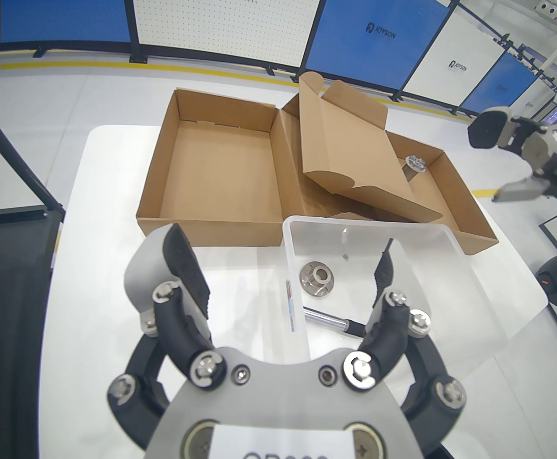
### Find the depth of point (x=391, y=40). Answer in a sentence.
The photo places point (x=391, y=40) at a depth of 185 centimetres.

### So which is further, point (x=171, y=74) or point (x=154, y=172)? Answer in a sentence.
Between point (x=171, y=74) and point (x=154, y=172), the object deeper in the scene is point (x=171, y=74).

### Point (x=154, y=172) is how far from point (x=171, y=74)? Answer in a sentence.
As the crow flies, point (x=171, y=74) to point (x=154, y=172) is 182 centimetres.

